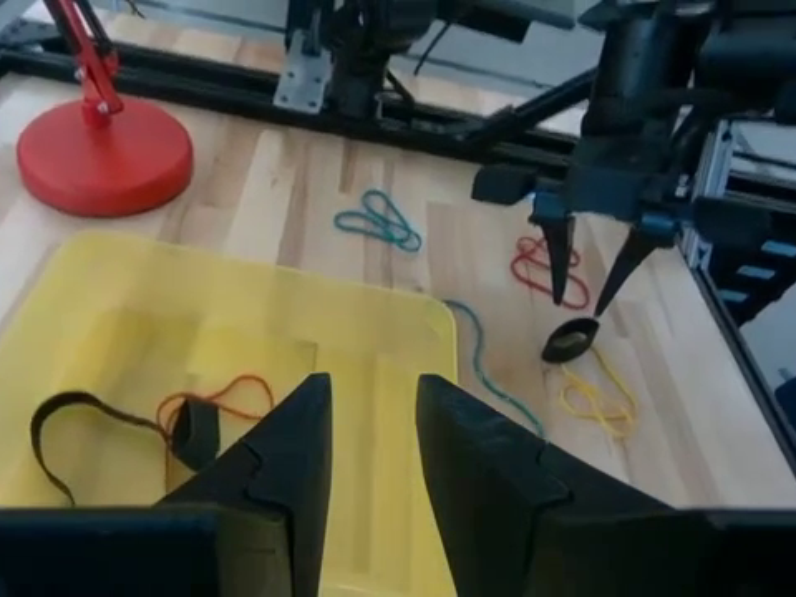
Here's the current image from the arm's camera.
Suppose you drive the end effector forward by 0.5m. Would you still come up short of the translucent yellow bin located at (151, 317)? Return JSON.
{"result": false}

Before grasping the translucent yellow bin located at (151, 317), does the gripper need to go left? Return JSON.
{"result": true}

